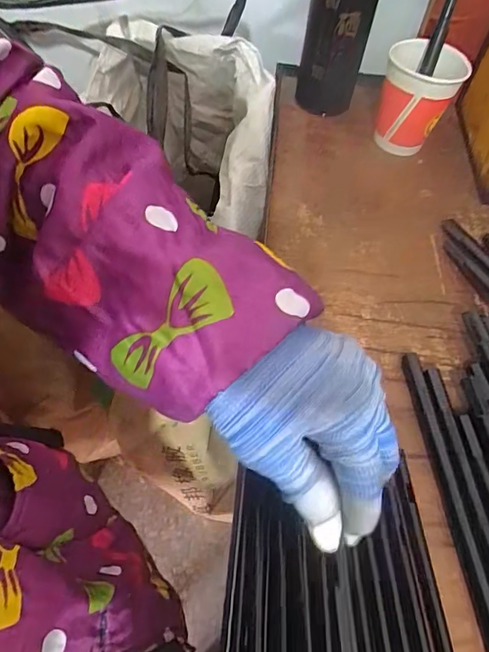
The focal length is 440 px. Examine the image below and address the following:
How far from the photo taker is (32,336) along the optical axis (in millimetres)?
485

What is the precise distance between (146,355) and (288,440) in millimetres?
72

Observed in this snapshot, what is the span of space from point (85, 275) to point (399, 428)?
225 mm

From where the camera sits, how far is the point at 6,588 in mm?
257

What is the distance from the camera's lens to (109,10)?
0.49 metres

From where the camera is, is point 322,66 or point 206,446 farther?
point 206,446

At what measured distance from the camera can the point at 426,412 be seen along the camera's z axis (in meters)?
0.31

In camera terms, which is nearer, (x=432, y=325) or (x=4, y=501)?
(x=4, y=501)

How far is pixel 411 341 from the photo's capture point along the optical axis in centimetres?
34.3

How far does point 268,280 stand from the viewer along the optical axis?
0.20 m

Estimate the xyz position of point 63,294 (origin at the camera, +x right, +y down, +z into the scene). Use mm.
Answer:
(-86, -15, 209)

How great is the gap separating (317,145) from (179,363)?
1.189 ft

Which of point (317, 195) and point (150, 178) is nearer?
point (150, 178)

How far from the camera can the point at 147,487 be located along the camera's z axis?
87.0cm

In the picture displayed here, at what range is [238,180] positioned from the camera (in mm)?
444

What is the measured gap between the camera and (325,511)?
7.61 inches

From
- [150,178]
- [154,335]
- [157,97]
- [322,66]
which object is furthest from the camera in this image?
[157,97]

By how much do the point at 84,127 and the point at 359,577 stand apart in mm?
275

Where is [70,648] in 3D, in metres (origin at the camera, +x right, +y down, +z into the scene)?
(-0.107, 0.199, 0.272)

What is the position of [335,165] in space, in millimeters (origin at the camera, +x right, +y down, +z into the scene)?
(93, -164, 450)

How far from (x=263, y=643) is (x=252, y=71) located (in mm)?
525

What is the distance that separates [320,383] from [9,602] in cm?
22.7

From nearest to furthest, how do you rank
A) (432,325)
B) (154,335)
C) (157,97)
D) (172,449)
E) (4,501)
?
(154,335), (4,501), (432,325), (157,97), (172,449)
